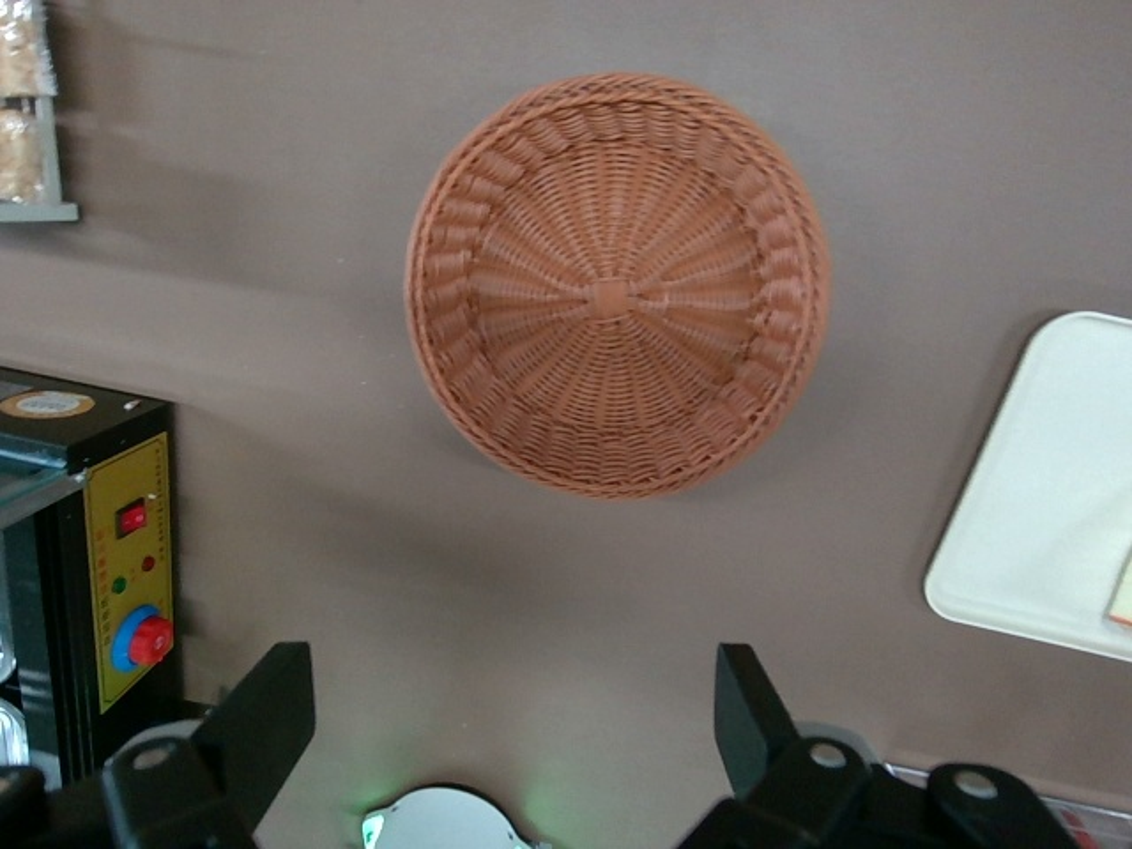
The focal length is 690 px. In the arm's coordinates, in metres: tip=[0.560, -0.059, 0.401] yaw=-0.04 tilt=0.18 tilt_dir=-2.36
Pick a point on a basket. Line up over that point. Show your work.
Basket: pixel (618, 283)
Where the gripper would land: (613, 353)
Gap right in the picture ~ 0.004 m
Gap up in the picture ~ 0.053 m
Picture right, in the arm's axes = (cos(yaw), sin(yaw)) = (cos(-0.04), sin(-0.04)) = (0.999, -0.040)
Picture up, in the arm's axes = (-sin(yaw), cos(yaw)) = (0.040, 0.999)
Move = gap right * picture right + gap up * picture up = 0.004 * (0.999, -0.040) + 0.053 * (0.040, 0.999) = (0.006, 0.053) m
Target = tip + move = (0.560, -0.059) + (0.006, 0.053) = (0.566, -0.006) m
Distance to move = sqrt(0.006**2 + 0.053**2) = 0.053 m
Already lined up (within 0.02 m)? 0.053 >= 0.02, so no
